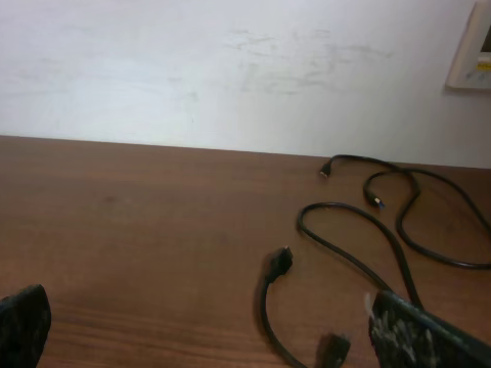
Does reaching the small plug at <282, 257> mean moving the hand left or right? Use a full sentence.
With respect to the fingers, the small plug at <282, 257> is located on the right.
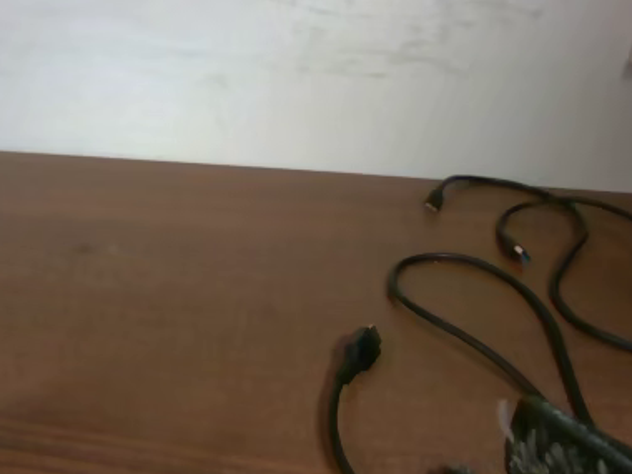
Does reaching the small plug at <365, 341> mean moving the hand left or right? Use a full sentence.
With respect to the fingers, the small plug at <365, 341> is located on the right.
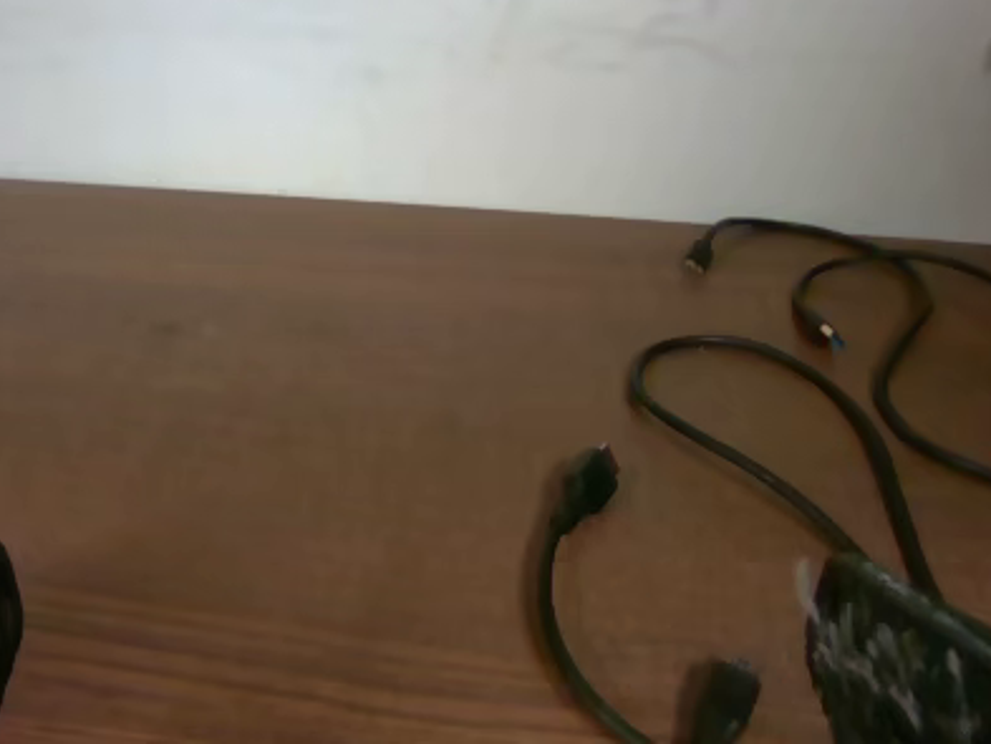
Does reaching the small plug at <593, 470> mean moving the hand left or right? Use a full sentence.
With respect to the fingers, the small plug at <593, 470> is located on the right.
